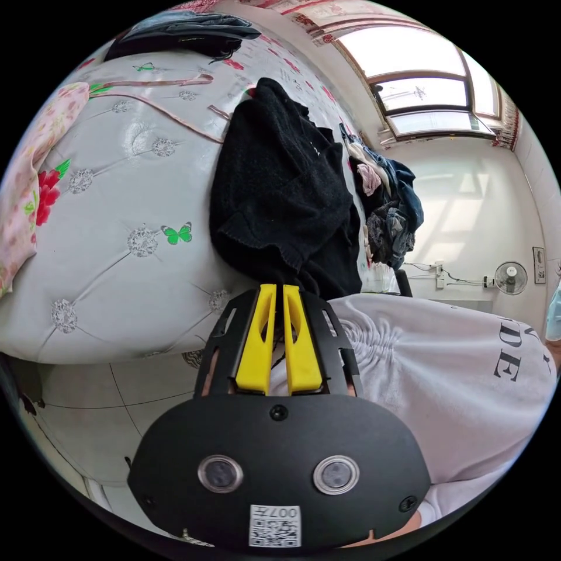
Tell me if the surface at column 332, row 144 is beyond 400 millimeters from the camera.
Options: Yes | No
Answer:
Yes
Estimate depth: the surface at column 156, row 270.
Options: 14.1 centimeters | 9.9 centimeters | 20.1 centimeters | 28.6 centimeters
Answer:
20.1 centimeters
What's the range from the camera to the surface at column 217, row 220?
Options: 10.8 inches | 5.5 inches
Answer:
10.8 inches
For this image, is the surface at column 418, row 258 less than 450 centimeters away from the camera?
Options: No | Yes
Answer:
Yes
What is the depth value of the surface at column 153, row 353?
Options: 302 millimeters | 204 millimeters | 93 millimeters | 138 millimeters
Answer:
204 millimeters
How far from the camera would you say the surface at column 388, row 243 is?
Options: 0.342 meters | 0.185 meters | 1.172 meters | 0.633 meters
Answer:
1.172 meters
